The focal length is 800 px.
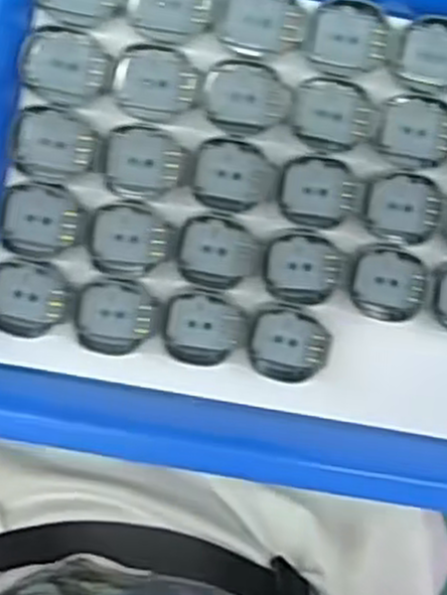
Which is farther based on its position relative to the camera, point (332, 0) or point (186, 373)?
point (186, 373)

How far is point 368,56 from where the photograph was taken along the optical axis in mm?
255

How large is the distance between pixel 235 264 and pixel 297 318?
0.028 m

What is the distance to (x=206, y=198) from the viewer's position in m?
0.265

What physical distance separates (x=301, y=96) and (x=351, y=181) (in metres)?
0.033

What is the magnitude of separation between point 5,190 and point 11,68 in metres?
0.040

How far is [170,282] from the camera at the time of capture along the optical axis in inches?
10.68

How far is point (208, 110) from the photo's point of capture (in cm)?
25.9

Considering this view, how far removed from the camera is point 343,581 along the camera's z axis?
386 millimetres

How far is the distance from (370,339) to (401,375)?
0.056 ft

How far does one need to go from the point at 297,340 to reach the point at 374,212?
51 millimetres

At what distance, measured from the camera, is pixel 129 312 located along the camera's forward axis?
0.272 meters

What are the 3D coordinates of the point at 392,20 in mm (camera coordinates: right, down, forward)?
(55, -91, 252)

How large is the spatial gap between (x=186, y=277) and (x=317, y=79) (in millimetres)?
79

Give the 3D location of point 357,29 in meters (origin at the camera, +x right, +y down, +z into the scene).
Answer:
(0.044, -0.088, 0.253)

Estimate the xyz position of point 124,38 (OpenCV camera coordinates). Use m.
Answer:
(-0.032, -0.085, 0.255)

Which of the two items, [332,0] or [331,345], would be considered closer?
[332,0]

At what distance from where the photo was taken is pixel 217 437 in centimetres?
29.4

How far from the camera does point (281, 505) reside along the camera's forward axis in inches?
14.88

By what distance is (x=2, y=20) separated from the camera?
244 mm
